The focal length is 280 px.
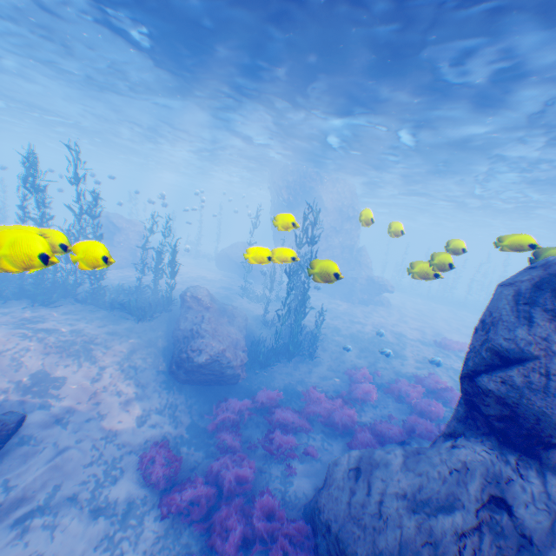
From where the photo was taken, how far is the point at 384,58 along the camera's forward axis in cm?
1021

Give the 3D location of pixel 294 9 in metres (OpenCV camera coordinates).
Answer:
(0.51, -8.45, 8.77)

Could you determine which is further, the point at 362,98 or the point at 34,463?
the point at 362,98

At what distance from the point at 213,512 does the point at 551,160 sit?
23732mm

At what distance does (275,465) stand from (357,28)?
1492cm

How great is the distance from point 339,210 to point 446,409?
2271 centimetres

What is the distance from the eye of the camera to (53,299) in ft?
48.2

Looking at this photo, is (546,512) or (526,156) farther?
(526,156)

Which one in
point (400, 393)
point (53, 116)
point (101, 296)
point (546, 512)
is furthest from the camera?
point (53, 116)

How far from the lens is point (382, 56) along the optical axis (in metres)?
10.1

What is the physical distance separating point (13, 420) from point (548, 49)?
18.0 meters

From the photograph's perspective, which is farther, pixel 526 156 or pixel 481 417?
pixel 526 156

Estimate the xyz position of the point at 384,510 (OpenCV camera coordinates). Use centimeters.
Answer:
(207, 451, 539)

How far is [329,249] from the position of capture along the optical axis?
30.4 m

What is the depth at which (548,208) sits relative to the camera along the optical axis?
27.1 metres

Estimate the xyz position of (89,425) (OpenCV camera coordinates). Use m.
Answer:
(-6.00, 4.70, 8.88)

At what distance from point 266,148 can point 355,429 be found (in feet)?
74.0

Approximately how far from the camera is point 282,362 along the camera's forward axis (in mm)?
15812

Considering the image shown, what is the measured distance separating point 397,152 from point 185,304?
17.5 meters

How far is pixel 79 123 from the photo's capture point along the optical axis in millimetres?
28422

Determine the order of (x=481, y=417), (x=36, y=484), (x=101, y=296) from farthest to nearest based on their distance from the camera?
1. (x=101, y=296)
2. (x=36, y=484)
3. (x=481, y=417)

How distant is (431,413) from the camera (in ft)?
37.4

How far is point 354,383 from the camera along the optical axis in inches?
547
